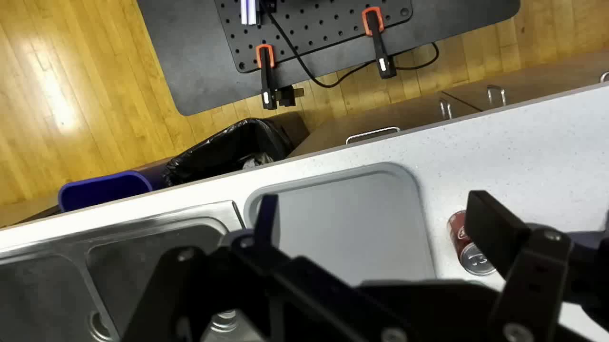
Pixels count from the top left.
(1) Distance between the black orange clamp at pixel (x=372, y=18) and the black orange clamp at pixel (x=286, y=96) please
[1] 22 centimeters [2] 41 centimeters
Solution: 1
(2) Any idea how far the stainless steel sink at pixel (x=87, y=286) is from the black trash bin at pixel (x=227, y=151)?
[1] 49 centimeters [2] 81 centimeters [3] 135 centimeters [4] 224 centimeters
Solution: 1
